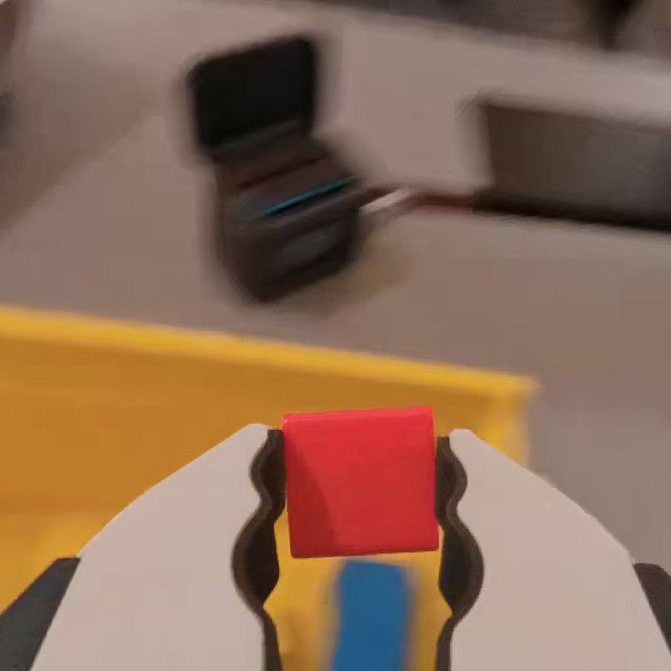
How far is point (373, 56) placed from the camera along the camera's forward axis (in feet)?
1.68

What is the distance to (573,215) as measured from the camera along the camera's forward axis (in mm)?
454

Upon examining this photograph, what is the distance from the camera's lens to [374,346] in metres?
0.36

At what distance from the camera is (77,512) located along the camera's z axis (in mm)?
272

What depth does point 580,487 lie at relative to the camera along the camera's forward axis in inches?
12.66
